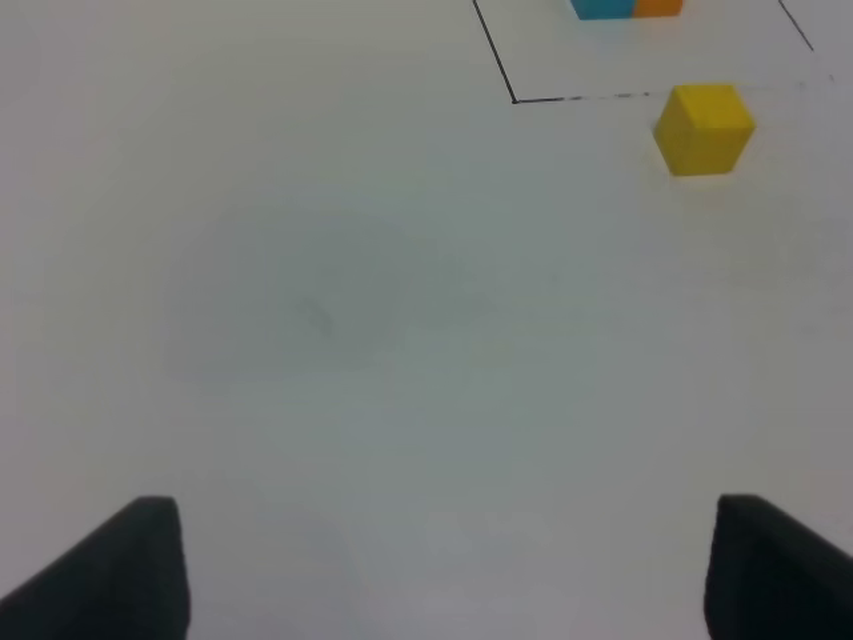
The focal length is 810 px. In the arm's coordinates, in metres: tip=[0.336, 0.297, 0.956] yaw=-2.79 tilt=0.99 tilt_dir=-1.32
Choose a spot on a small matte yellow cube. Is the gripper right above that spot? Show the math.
Small matte yellow cube: at (703, 132)
Going straight down, the gripper lands: below the image
Error right in the image ≈ 0.188 m
Error up in the image ≈ 0.313 m
Image right, in the arm's axes = (cos(yaw), sin(yaw)) = (cos(-2.79), sin(-2.79)) = (-0.939, -0.344)
Image up, in the arm's axes = (-sin(yaw), cos(yaw)) = (0.344, -0.939)
Move = error right × image right + error up × image up = 0.188 × (-0.939, -0.344) + 0.313 × (0.344, -0.939) = (-0.069, -0.359) m
New position = tip + move = (0.336, 0.297) + (-0.069, -0.359) = (0.267, -0.062) m
Length of the move = √((-0.069)² + (-0.359)²) = 0.366 m
Lined up (within 0.02 m)? 0.366 ≥ 0.02, so no
